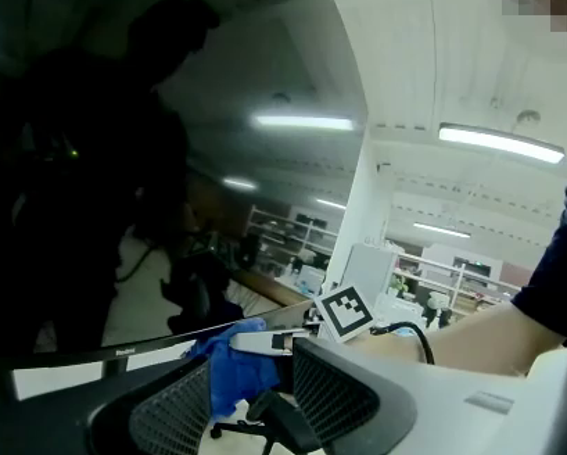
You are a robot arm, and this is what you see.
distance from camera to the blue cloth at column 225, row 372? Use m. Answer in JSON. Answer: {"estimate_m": 0.23}
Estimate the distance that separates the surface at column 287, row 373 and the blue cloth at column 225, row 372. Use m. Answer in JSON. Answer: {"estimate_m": 0.09}
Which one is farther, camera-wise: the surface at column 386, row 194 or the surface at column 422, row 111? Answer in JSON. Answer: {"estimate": "surface at column 386, row 194"}
